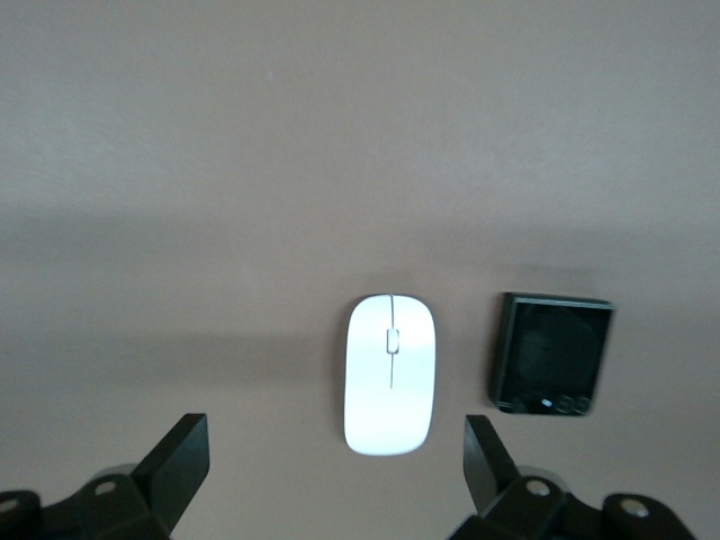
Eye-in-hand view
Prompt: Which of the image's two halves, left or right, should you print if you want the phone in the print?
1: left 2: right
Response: 2: right

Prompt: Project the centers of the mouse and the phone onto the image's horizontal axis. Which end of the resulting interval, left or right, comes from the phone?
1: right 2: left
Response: 1: right

